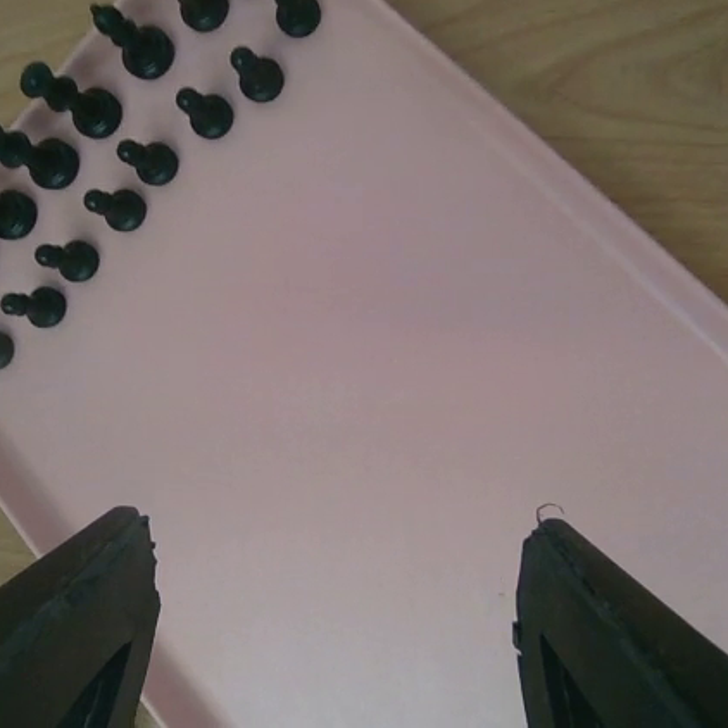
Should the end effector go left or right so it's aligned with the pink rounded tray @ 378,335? right
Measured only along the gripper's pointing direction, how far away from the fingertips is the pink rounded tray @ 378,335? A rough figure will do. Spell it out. thirteen centimetres
